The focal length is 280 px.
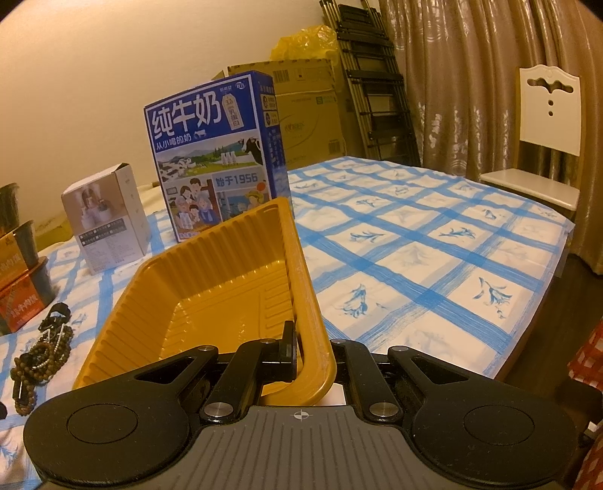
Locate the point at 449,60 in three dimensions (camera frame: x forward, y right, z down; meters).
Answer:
(1.098, 0.814, -1.109)

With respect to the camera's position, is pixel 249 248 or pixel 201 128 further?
pixel 201 128

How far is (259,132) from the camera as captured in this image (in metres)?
0.390

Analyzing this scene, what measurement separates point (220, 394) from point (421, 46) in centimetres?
187.7

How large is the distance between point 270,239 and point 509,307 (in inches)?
11.11

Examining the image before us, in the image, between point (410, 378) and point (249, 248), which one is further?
point (249, 248)

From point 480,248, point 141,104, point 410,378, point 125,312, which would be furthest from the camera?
point 141,104

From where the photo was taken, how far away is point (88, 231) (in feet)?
1.405

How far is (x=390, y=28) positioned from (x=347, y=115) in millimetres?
817

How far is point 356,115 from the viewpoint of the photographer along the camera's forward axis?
4.443ft

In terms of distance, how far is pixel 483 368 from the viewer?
7.39 inches

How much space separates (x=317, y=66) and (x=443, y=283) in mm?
884

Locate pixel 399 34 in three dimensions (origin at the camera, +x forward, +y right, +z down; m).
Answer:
(1.287, 0.625, -1.448)

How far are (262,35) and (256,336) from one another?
1.520 m

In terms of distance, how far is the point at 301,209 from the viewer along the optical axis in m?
0.578

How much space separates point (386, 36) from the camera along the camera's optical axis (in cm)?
133.9

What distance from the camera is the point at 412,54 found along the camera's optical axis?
4.175 ft

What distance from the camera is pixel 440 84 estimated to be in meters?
1.229

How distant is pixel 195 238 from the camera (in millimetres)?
323

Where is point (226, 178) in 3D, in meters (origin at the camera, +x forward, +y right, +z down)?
(0.437, -0.124, -0.136)

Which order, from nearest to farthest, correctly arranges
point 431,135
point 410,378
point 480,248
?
point 410,378 < point 480,248 < point 431,135

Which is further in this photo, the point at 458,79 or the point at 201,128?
the point at 458,79

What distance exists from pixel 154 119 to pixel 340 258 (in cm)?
39.8
